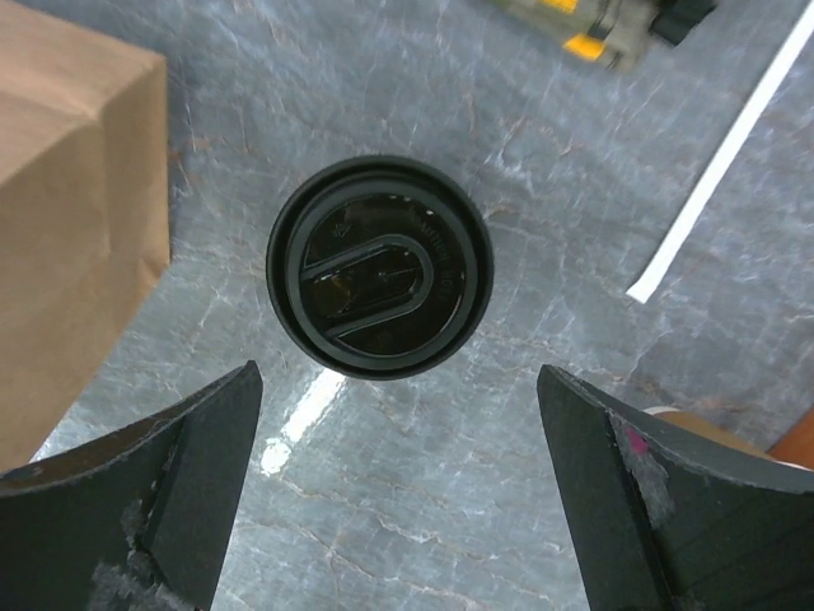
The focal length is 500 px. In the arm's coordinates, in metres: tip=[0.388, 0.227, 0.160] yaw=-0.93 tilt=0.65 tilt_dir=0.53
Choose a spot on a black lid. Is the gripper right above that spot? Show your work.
Black lid: at (379, 266)
Going straight down, the gripper lands at: (390, 338)
Offset right in the image ≈ -0.003 m
Offset up in the image ≈ 0.027 m
Image right, in the arm's axes = (cos(yaw), sin(yaw)) = (cos(-0.93), sin(-0.93)) = (0.598, -0.802)
Image up, in the arm's axes = (-sin(yaw), cos(yaw)) = (0.802, 0.598)
Move = offset right * image right + offset up * image up = -0.003 * (0.598, -0.802) + 0.027 * (0.802, 0.598) = (0.020, 0.019) m
New position = tip + move = (0.388, 0.227) + (0.020, 0.019) = (0.408, 0.246) m
Distance to move = sqrt(0.020^2 + 0.019^2) = 0.028 m
Lined up (within 0.02 m)? 0.028 >= 0.02, so no
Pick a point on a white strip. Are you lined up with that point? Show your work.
White strip: at (761, 96)
Going straight down, the gripper lands at: (390, 338)
Offset right in the image ≈ 0.216 m
Offset up in the image ≈ 0.106 m
Image right, in the arm's axes = (cos(yaw), sin(yaw)) = (cos(-0.93), sin(-0.93)) = (0.598, -0.802)
Image up, in the arm's axes = (-sin(yaw), cos(yaw)) = (0.802, 0.598)
Move = offset right * image right + offset up * image up = 0.216 * (0.598, -0.802) + 0.106 * (0.802, 0.598) = (0.214, -0.110) m
New position = tip + move = (0.388, 0.227) + (0.214, -0.110) = (0.602, 0.117) m
Distance to move = sqrt(0.214^2 + (-0.110)^2) = 0.241 m
Lined up (within 0.02 m)? 0.241 >= 0.02, so no
